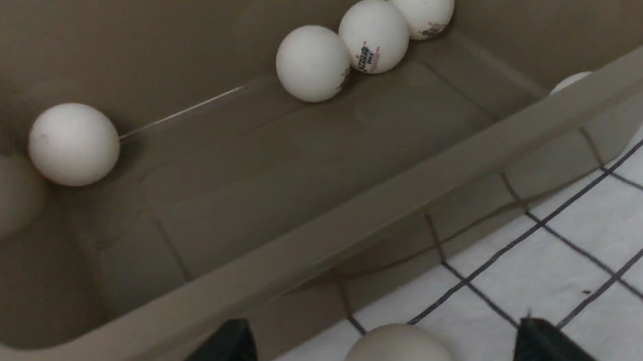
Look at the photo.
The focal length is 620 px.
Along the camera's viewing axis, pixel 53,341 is 0.196 m out.
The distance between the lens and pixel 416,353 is 0.215 m.
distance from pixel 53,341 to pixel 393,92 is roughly 0.237 m
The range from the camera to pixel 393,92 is 0.369 m.
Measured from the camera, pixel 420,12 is 0.376 m away.
